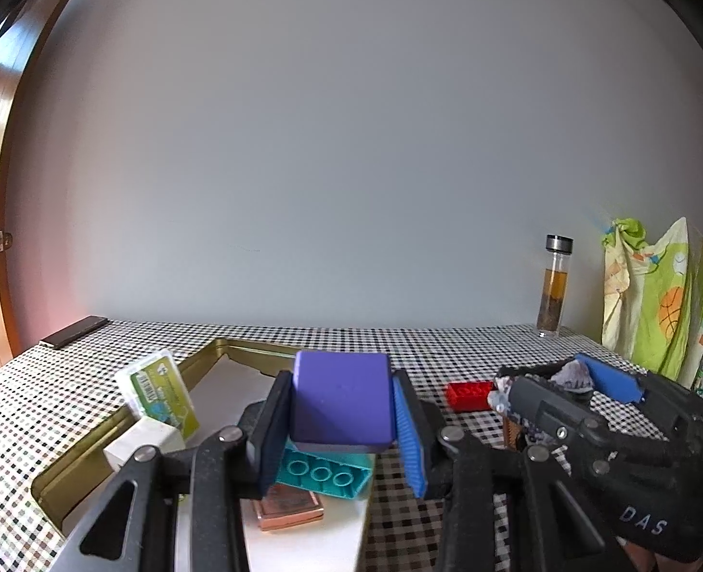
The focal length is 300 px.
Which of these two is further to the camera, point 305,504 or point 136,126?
point 136,126

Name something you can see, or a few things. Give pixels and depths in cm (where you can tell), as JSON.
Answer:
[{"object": "dark flat bar", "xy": [73, 336]}, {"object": "gold tray", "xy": [249, 348], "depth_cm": 32.1}, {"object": "purple block", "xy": [343, 401], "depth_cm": 10.2}, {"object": "colourful cloth", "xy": [658, 298]}, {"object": "green card pack", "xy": [160, 396], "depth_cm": 17.9}, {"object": "copper plate", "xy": [290, 507], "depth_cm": 14.1}]

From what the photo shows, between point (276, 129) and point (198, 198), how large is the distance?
19.0 cm

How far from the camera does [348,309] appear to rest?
0.54 metres

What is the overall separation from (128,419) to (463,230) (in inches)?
22.76

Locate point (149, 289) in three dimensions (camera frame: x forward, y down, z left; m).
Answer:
(0.493, 0.001, 0.409)

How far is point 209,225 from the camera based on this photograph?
0.49m

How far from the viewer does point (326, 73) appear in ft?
1.47

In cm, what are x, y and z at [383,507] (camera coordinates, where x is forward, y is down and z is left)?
(16.5, 15.7, -2.4)

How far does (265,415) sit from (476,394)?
0.27 m

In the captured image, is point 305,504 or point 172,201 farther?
point 172,201

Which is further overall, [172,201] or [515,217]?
[515,217]

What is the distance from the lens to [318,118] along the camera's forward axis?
0.47m

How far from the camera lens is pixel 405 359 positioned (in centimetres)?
42.0

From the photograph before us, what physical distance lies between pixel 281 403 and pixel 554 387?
124mm

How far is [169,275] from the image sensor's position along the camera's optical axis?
1.622ft

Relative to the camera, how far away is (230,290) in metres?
0.51

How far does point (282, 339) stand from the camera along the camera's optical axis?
46.5 cm
